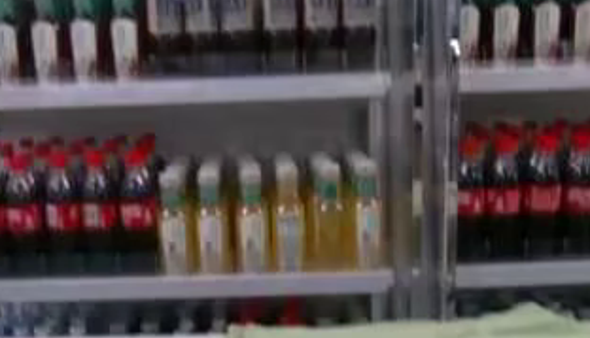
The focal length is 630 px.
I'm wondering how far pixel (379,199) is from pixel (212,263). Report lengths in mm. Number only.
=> 333
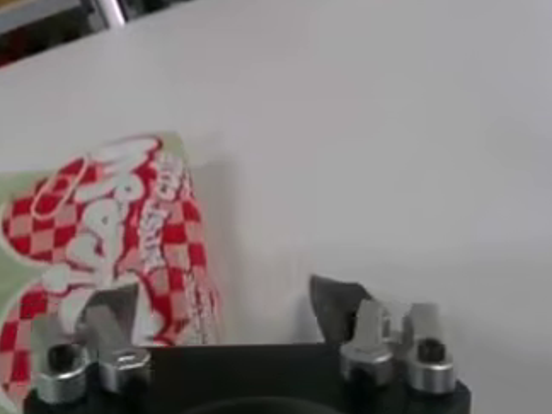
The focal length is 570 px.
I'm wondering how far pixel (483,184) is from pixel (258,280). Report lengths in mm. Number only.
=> 113
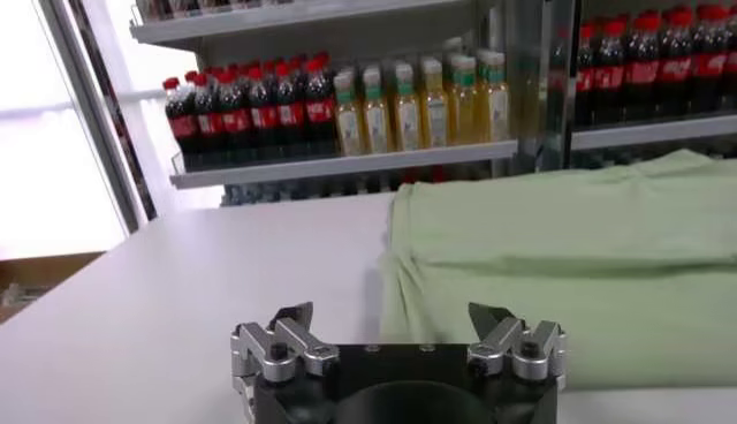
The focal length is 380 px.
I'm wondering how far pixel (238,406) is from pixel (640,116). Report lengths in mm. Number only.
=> 1057
